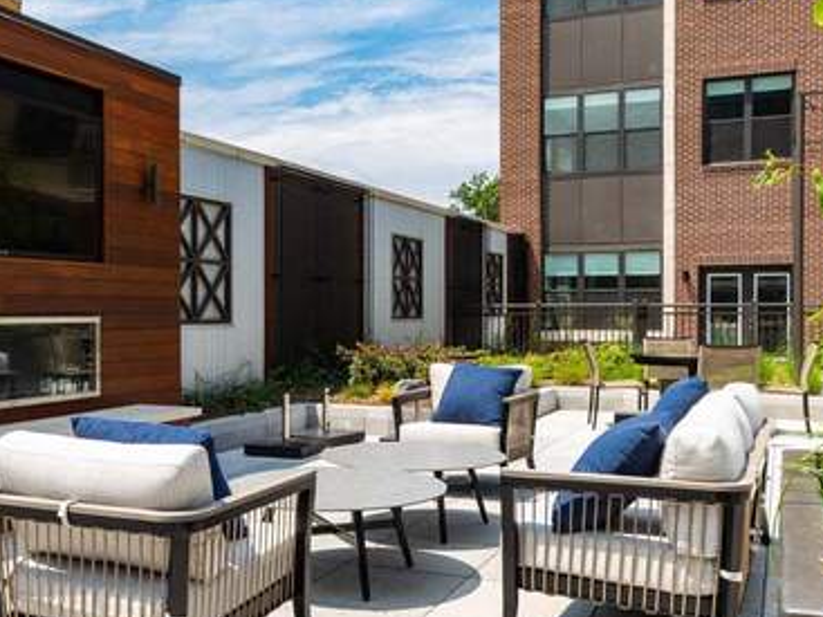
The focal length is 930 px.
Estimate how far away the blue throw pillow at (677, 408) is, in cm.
461.7
